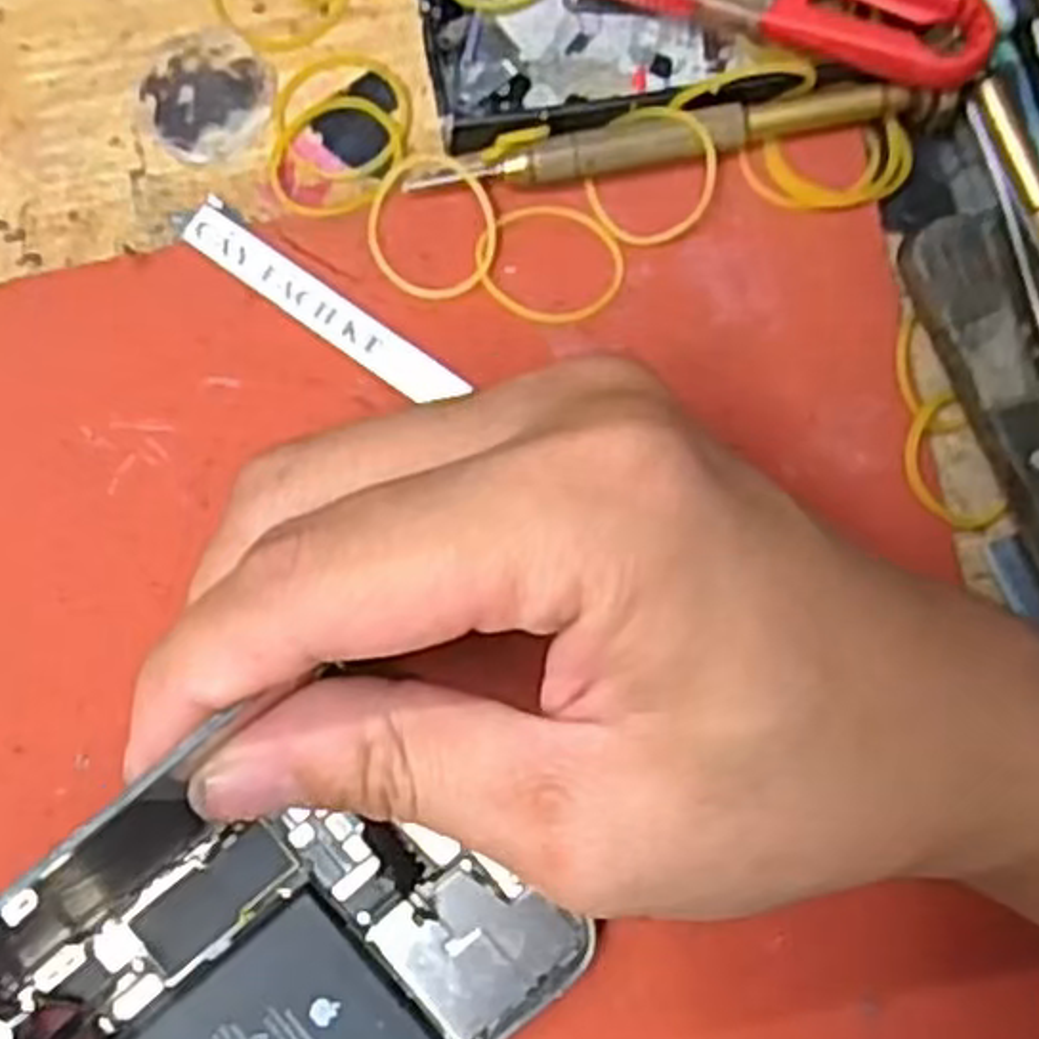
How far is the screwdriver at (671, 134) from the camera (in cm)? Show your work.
Edges: (412, 190), (926, 96)
Real span across the view ≈ 10.6 cm
Apparent span = √((926 - 412)² + (190 - 96)²) = 523 px
Focal length ≈ 1210 px
Distance = focal length · real span / apparent span = 1210 · 10.6 / 523 = 24.5 cm
